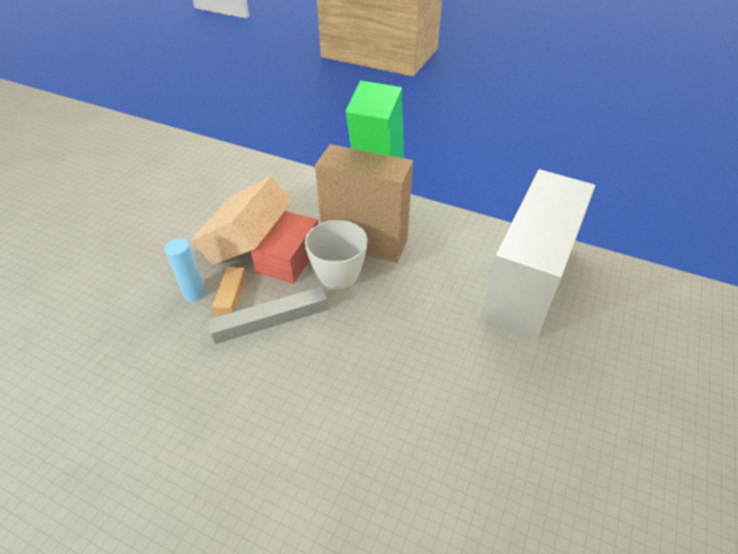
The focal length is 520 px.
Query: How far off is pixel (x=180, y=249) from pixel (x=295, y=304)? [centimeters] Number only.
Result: 12.9
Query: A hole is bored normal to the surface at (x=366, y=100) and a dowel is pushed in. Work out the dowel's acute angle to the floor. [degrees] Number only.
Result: 76
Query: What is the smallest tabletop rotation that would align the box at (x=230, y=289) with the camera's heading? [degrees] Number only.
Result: 5
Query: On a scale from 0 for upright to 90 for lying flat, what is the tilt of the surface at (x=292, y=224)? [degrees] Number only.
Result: 90
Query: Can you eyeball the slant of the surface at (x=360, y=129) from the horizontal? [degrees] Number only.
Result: 76
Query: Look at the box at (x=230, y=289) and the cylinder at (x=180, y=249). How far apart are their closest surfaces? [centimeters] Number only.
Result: 1.9
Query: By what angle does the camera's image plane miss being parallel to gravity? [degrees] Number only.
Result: 47
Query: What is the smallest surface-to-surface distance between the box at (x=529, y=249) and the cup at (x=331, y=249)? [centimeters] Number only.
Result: 13.5
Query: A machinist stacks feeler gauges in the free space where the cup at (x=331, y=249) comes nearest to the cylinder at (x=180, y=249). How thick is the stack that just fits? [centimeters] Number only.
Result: 11.8
